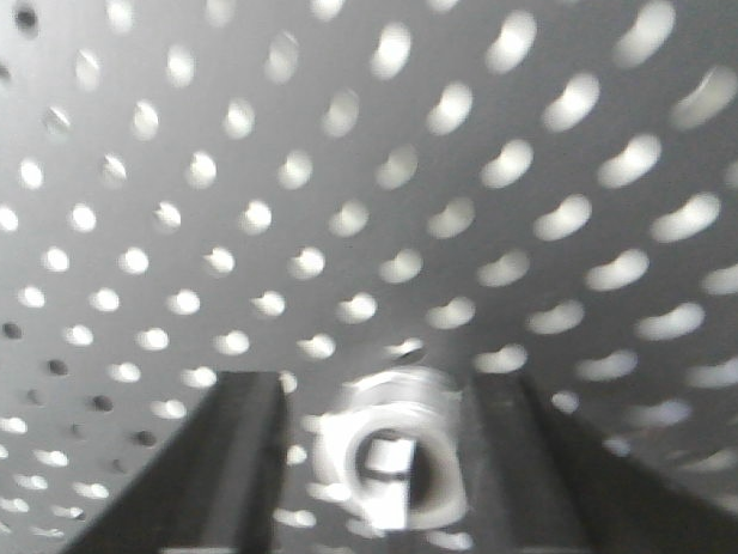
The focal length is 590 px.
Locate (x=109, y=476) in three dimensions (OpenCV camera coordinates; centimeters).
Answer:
(-7.7, 6.0, 18.0)

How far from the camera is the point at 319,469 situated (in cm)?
16.2

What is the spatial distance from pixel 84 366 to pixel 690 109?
6.16 inches

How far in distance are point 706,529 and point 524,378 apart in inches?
1.66

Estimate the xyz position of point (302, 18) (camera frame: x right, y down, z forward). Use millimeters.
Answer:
(-12, -47, 107)

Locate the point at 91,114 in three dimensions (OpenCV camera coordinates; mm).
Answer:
(-59, -35, 127)

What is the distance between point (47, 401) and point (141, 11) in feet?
0.379

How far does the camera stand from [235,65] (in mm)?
115

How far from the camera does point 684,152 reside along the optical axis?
0.106 m

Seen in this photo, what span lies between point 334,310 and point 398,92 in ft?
0.174

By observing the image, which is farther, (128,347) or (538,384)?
(128,347)

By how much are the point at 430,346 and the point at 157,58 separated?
84mm

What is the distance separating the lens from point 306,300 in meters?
0.140

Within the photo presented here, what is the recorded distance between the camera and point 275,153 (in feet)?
0.406

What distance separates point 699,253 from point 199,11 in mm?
105

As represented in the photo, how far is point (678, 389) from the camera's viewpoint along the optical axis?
12.8 centimetres

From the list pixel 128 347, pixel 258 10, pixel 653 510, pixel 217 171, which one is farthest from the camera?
pixel 128 347

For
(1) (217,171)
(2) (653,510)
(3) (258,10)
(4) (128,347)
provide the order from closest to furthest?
(2) (653,510)
(3) (258,10)
(1) (217,171)
(4) (128,347)

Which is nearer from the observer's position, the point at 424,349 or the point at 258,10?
the point at 258,10

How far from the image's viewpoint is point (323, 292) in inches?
5.40

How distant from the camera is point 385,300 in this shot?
134 millimetres

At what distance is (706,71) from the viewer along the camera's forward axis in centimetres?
9.7
